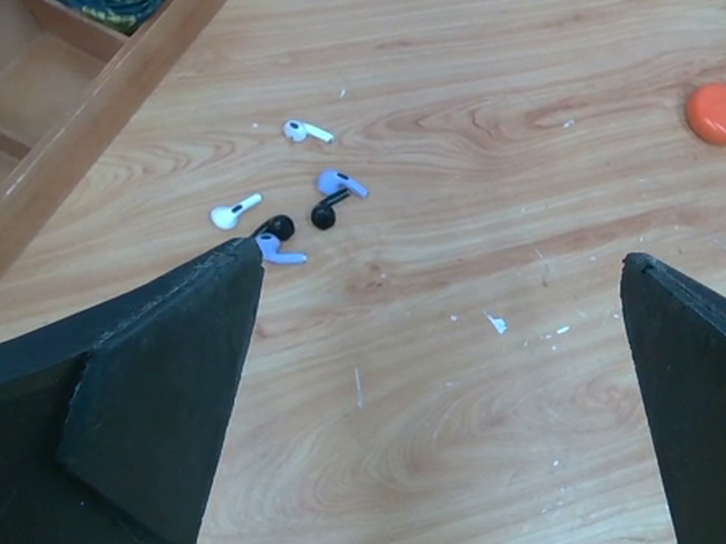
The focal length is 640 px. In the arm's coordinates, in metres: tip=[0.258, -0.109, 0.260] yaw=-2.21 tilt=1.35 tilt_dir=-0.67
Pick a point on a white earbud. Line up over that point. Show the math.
White earbud: pixel (225, 217)
Where the gripper would land: (378, 406)
Offset right in the picture ~ -0.101 m
Offset up in the picture ~ 0.104 m
Picture right, in the arm's axes = (cos(yaw), sin(yaw)) = (cos(-2.21), sin(-2.21)) = (-0.597, -0.803)
Picture up, in the arm's axes = (-sin(yaw), cos(yaw)) = (0.803, -0.597)
Move = offset right * picture right + offset up * picture up = -0.101 * (-0.597, -0.803) + 0.104 * (0.803, -0.597) = (0.144, 0.019) m
Target = tip + move = (0.258, -0.109) + (0.144, 0.019) = (0.402, -0.090) m
Distance to move = sqrt(0.144**2 + 0.019**2) = 0.145 m
Lined up to begin with (within 0.02 m)? 0.145 >= 0.02, so no
